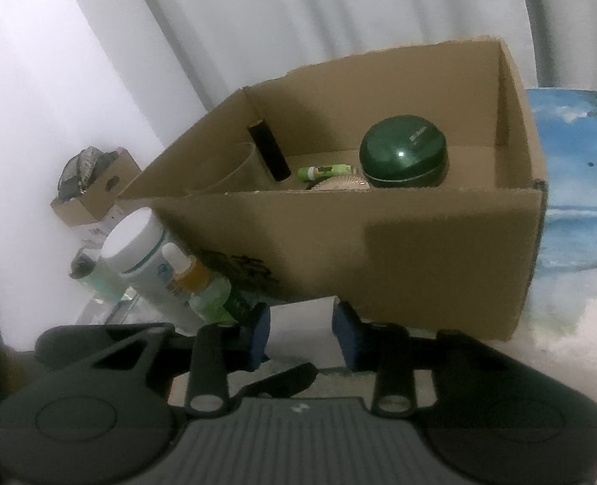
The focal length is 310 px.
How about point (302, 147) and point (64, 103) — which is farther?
point (64, 103)

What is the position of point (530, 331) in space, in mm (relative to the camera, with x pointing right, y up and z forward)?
(127, -50, 133)

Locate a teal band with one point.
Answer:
(149, 259)

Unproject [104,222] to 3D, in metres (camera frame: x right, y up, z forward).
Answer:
(-0.767, 0.074, 1.078)

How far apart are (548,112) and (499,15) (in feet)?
2.209

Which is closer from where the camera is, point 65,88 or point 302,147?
point 302,147

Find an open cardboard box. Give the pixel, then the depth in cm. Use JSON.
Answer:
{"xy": [338, 247], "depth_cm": 16.2}

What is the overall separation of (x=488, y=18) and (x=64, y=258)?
1973mm

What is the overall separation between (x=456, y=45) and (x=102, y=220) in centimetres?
125.1

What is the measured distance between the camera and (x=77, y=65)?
33.76 inches

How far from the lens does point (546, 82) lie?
649 millimetres

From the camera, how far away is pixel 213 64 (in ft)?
3.600

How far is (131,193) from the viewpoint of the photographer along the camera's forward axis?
27.7 cm

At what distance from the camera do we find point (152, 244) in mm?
201

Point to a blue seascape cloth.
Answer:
(585, 166)

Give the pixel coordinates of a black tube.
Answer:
[268, 149]

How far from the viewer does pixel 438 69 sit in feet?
0.837

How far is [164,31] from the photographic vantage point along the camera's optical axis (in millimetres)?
1015

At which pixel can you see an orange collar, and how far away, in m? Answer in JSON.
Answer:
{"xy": [193, 276], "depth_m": 0.194}

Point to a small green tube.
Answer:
[326, 171]

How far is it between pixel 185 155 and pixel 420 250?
0.279 meters

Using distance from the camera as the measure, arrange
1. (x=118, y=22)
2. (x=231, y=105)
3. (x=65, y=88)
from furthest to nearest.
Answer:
(x=65, y=88) → (x=118, y=22) → (x=231, y=105)

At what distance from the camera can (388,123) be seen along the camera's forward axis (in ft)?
0.882
